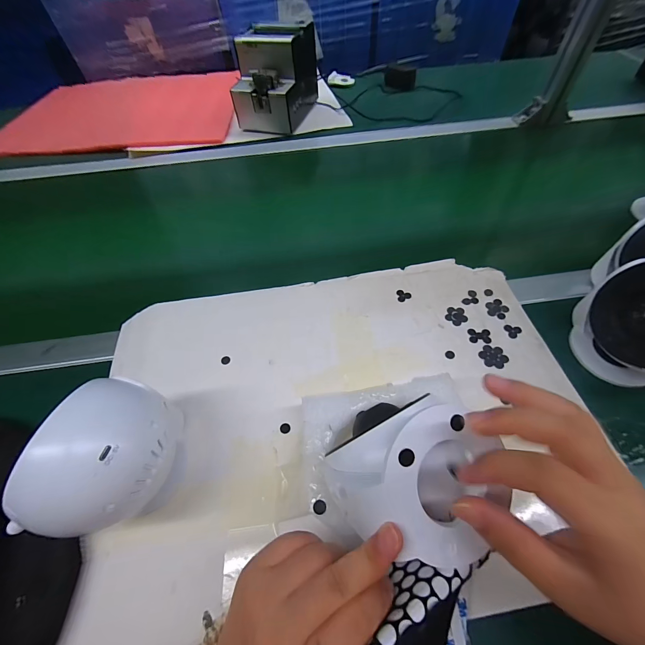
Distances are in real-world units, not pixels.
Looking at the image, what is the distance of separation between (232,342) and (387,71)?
2.815 feet

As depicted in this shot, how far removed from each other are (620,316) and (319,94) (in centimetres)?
76.0

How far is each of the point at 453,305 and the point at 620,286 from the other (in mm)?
153

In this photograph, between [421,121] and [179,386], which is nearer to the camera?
[179,386]

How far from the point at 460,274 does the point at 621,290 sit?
0.162 meters

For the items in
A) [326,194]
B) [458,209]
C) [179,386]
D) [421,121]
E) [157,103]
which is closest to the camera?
[179,386]

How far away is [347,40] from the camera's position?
34.96 inches

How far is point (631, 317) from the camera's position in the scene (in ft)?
0.950

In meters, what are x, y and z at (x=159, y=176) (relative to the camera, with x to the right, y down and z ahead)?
(-0.583, -0.523, 1.120)

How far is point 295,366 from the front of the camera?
0.357 metres

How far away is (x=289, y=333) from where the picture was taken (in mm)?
380

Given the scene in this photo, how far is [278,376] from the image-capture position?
352 millimetres

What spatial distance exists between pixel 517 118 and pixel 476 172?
0.706m

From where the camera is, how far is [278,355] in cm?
36.6

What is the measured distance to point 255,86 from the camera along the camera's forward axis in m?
0.620

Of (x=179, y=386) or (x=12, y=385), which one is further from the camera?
(x=12, y=385)

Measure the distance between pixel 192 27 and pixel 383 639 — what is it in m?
1.225

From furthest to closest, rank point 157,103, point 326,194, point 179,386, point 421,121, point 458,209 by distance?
point 458,209, point 326,194, point 157,103, point 421,121, point 179,386

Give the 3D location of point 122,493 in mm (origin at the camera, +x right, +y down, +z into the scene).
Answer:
(-134, 115, 209)

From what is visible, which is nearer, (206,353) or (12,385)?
(206,353)

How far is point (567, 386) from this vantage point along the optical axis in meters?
0.330

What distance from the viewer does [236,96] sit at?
0.646 meters

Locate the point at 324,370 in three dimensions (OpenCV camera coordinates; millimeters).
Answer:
(3, 54, 352)
